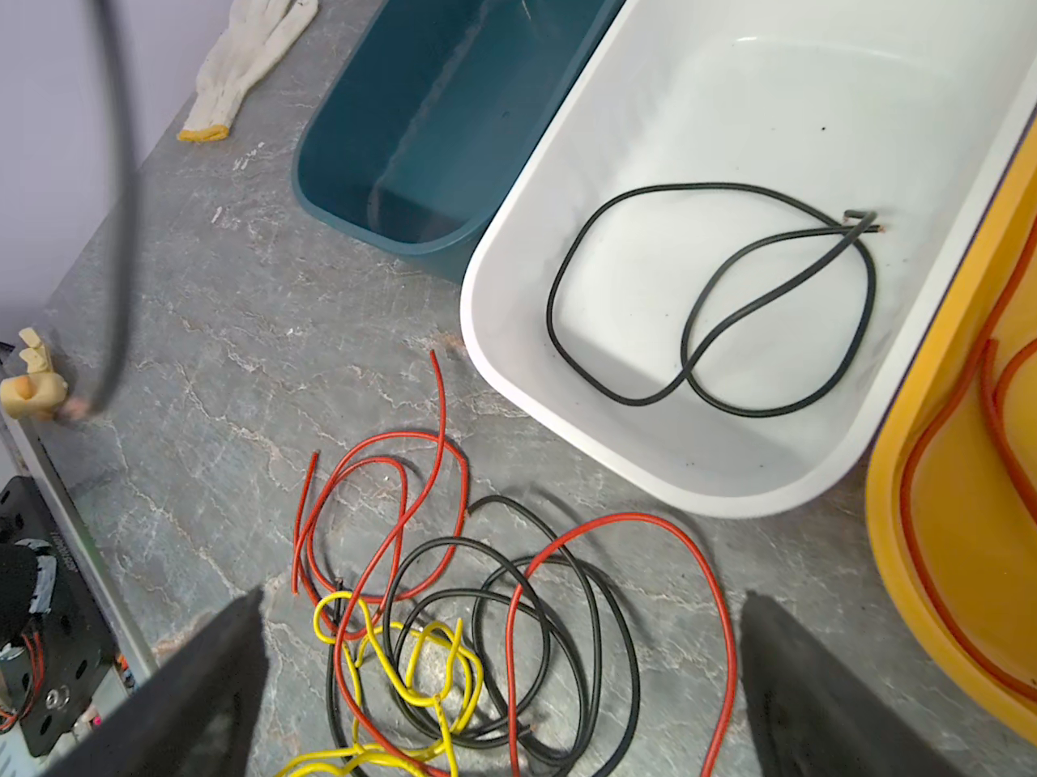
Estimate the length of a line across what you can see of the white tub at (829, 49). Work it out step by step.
Real size ≈ 16.6 cm
Opposite edges: (579, 78), (956, 267)
Size in the image = √((956 − 579)² + (267 − 78)²) = 422 px
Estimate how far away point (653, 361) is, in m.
0.263
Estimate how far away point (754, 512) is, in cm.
16.9
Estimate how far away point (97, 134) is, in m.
0.553
